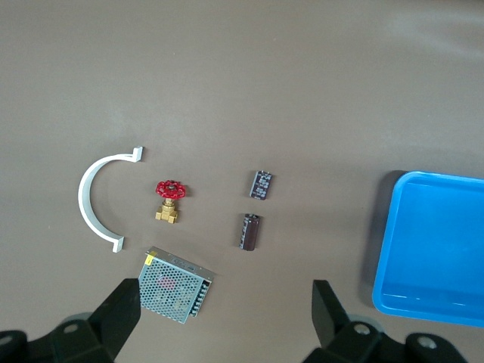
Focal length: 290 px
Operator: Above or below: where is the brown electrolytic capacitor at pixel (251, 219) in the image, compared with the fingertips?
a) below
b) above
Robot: b
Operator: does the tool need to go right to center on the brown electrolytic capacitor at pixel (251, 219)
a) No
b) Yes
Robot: b
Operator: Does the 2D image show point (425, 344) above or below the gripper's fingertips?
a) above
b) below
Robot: b
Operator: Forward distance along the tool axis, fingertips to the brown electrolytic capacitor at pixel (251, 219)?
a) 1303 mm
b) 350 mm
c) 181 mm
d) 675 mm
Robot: b
